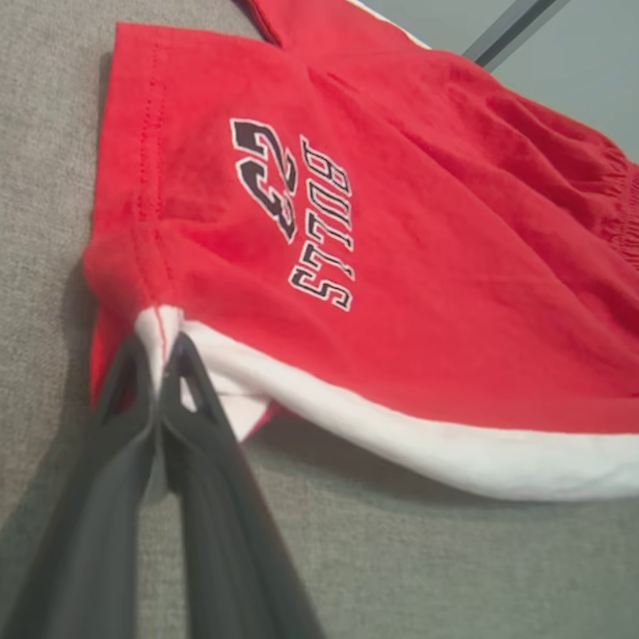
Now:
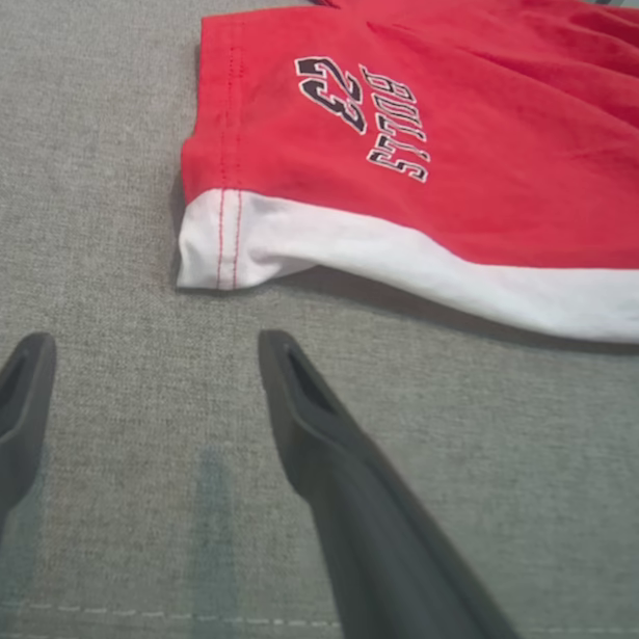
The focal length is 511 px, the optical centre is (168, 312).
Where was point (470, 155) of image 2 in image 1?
[396, 276]
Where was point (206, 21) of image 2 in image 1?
[123, 28]
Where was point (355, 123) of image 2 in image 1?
[286, 226]
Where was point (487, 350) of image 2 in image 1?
[390, 547]
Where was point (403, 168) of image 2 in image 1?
[327, 293]
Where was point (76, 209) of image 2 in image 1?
out of view
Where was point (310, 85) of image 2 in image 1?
[248, 169]
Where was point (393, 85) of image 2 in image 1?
[332, 169]
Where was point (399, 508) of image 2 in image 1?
on the gripper
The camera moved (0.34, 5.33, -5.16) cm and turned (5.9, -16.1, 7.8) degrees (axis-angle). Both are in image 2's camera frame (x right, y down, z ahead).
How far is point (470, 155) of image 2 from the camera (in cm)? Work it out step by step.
Same point in image 1: (396, 276)
Lens distortion: small
With the camera's turn undone = (396, 276) rotated by (-5.9, 16.1, -7.8) degrees = (591, 280)
Disparity in y = 280 - 155 = 125 px
Pixels from centre = 280 - 312 = -32 px
Depth = (focal length · move down - pixels from centre · move ahead) / disparity = (511 · 5.33 - (-32) · (-5.16)) / 125 = (2723.63 - 165.12) / 125 = 2558.51 / 125 = 20.5 cm
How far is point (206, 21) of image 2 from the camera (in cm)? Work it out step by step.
Same point in image 1: (123, 28)
Lens distortion: small
With the camera's turn undone = (123, 28) rotated by (-5.9, 16.1, -7.8) degrees = (233, 91)
Disparity in y = 91 - 21 = 70 px
Pixels from centre = 91 - 312 = -221 px
Depth = (focal length · move down - pixels from centre · move ahead) / disparity = (511 · 5.33 - (-221) · (-5.16)) / 70 = (2723.63 - 1140.36) / 70 = 1583.27 / 70 = 22.6 cm
